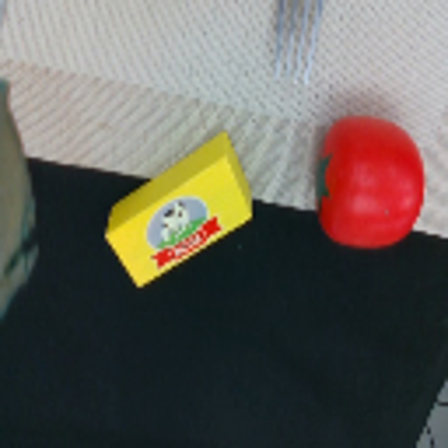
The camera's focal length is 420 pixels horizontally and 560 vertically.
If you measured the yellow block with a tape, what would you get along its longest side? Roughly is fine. 8 centimetres or so.
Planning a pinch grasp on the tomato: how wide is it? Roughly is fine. I'd say 5 centimetres.
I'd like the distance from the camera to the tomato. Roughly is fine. It's roughly 22 centimetres from the lens.
